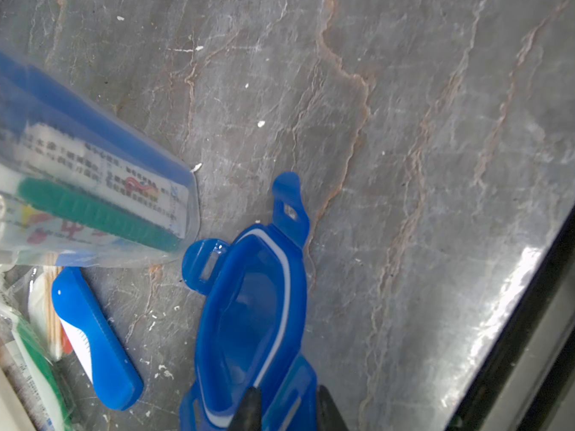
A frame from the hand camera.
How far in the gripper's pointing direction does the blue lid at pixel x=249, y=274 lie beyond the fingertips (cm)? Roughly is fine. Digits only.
7
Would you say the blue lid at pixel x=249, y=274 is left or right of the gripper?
left
